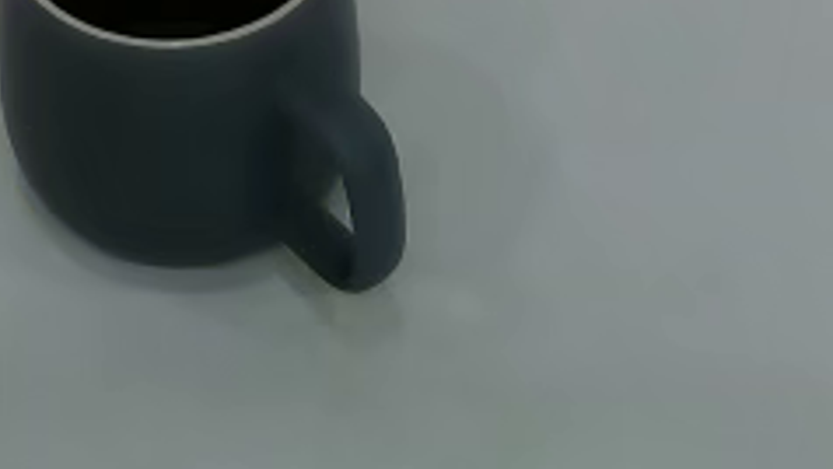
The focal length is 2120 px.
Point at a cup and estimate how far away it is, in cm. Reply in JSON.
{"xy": [148, 127], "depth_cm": 51.3}
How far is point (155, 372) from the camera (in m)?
0.558
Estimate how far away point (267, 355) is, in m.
0.562
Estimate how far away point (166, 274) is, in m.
0.573
